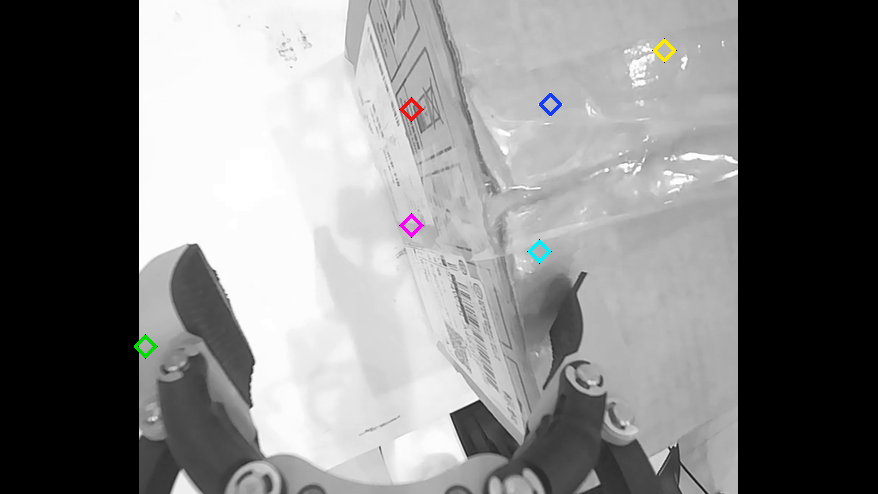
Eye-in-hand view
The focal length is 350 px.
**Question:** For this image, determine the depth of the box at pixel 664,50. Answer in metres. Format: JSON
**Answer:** {"value_m": 0.130}

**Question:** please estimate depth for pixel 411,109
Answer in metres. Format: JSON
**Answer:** {"value_m": 0.148}

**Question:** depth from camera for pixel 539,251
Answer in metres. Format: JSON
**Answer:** {"value_m": 0.124}

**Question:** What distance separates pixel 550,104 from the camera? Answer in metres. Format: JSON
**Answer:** {"value_m": 0.117}

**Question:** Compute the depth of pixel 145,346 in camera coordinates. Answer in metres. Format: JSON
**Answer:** {"value_m": 0.071}

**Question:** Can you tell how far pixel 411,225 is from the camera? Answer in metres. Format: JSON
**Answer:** {"value_m": 0.224}

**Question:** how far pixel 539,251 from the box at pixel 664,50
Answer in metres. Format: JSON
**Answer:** {"value_m": 0.084}

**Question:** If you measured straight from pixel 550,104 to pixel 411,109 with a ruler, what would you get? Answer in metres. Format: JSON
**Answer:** {"value_m": 0.058}

